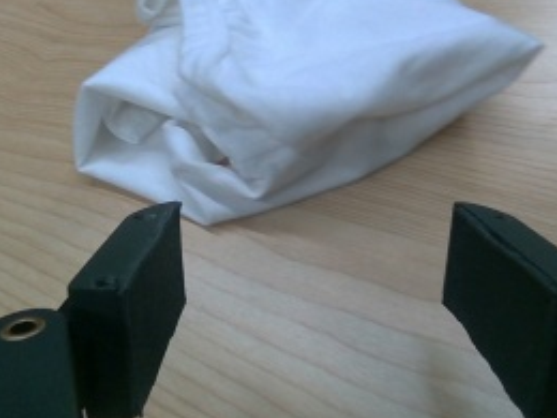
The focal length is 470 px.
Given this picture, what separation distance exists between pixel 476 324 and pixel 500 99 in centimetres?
11.6

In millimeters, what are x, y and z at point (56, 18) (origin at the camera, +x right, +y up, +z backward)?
(-133, 115, -277)

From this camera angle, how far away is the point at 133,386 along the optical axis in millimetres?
73

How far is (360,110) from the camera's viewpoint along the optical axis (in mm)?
147

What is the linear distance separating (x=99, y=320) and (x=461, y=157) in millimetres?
136

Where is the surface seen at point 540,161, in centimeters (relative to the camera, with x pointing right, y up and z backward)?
(8.9, 1.6, -15.7)

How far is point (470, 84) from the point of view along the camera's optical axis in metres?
0.16

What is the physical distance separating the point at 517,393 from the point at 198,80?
125mm

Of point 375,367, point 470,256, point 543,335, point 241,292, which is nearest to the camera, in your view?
point 543,335

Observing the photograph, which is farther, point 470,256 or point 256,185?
point 256,185

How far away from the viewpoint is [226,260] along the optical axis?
0.16 m

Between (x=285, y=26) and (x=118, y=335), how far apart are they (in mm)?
141

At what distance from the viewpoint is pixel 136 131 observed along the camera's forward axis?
0.20 m

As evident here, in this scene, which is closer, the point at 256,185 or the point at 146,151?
the point at 256,185

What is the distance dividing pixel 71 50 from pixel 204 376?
0.20 m

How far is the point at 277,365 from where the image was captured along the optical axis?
135 millimetres

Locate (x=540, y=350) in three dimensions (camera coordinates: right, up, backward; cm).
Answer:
(4.0, -2.2, -7.2)

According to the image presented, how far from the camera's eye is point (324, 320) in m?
0.14

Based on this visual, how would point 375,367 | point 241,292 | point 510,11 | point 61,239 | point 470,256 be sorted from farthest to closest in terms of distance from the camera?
point 510,11 → point 61,239 → point 241,292 → point 375,367 → point 470,256

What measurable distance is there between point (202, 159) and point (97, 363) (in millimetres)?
106

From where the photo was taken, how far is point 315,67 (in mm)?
152

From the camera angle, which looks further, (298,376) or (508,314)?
(298,376)

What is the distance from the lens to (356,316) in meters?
0.14
